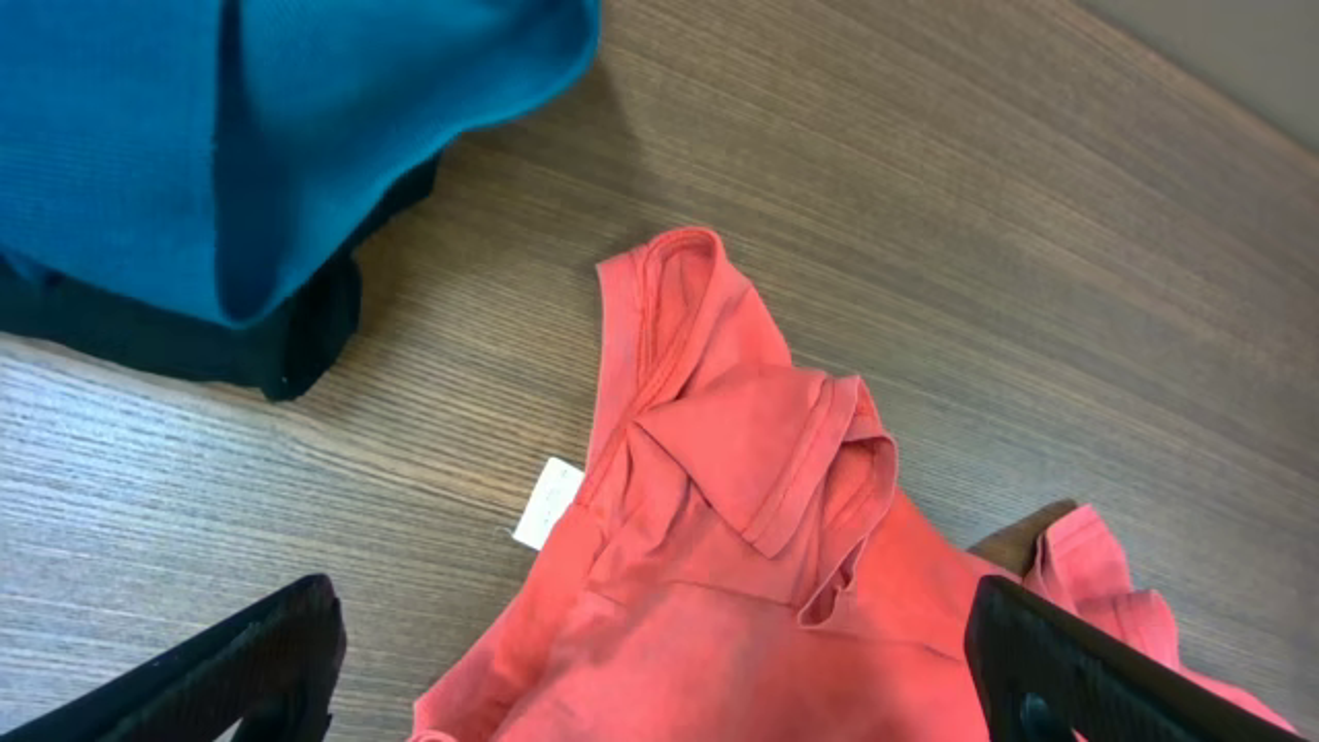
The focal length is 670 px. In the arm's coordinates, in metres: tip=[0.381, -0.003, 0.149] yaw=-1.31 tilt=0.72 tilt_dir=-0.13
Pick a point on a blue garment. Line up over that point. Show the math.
Blue garment: pixel (217, 122)
Spot straight below the gripper: (516, 544)
Error right in the picture ≈ -0.082 m
Error up in the picture ≈ 0.096 m
Picture right, in the arm's axes = (cos(yaw), sin(yaw)) = (cos(-1.31), sin(-1.31)) = (0.258, -0.966)
Picture up, in the arm's axes = (-sin(yaw), cos(yaw)) = (0.966, 0.258)
Move = error right · picture right + error up · picture up = -0.082 · (0.258, -0.966) + 0.096 · (0.966, 0.258) = (0.072, 0.104) m
Goal = tip + move = (0.381, -0.003) + (0.072, 0.104) = (0.453, 0.101) m
Distance to move = √(0.072² + 0.104²) = 0.126 m
Lined up to begin with (within 0.02 m)? 0.126 ≥ 0.02, so no
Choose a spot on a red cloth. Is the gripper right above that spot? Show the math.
Red cloth: pixel (738, 609)
Spot straight below the gripper: (516, 544)
Error right in the picture ≈ 0.075 m
Error up in the picture ≈ -0.021 m
Picture right, in the arm's axes = (cos(yaw), sin(yaw)) = (cos(-1.31), sin(-1.31)) = (0.258, -0.966)
Picture up, in the arm's axes = (-sin(yaw), cos(yaw)) = (0.966, 0.258)
Move = error right · picture right + error up · picture up = 0.075 · (0.258, -0.966) + (-0.021) · (0.966, 0.258) = (-0.001, -0.078) m
Goal = tip + move = (0.381, -0.003) + (-0.001, -0.078) = (0.380, -0.081) m
Distance to move = √((-0.001)² + (-0.078)²) = 0.078 m
Lined up (within 0.02 m)? 0.078 ≥ 0.02, so no
